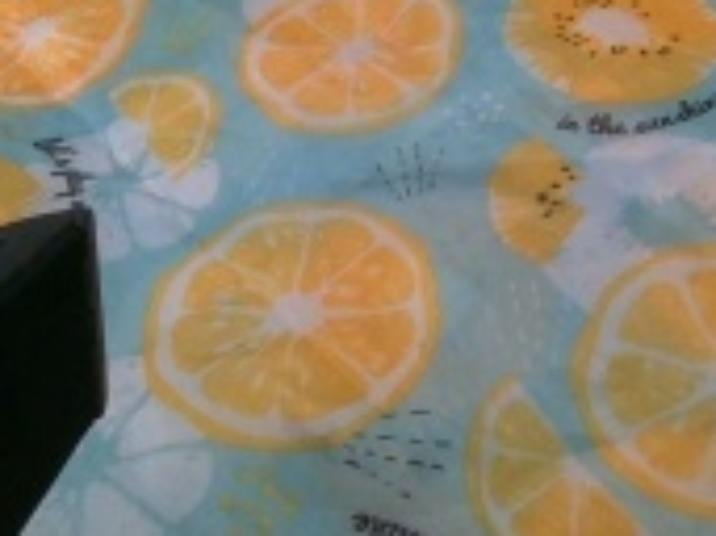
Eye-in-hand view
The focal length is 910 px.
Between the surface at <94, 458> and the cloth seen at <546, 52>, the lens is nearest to the surface at <94, 458>.
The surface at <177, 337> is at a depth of 17 cm.
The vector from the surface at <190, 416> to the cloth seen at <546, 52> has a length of 11 cm.
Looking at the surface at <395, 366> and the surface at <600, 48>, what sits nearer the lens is the surface at <395, 366>.
